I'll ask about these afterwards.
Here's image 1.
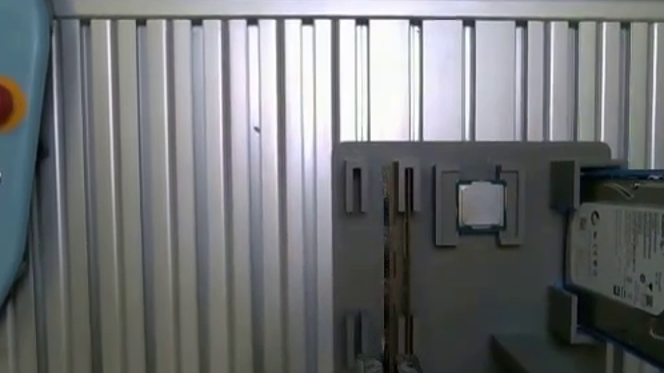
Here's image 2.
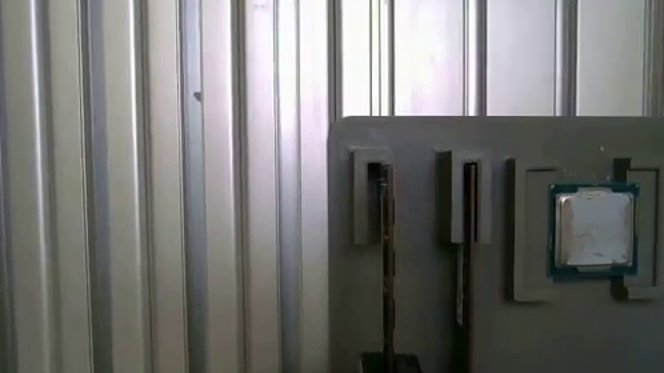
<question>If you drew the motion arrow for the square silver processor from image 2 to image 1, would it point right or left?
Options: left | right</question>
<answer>left</answer>
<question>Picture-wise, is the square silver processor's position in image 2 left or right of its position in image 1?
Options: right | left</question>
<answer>right</answer>
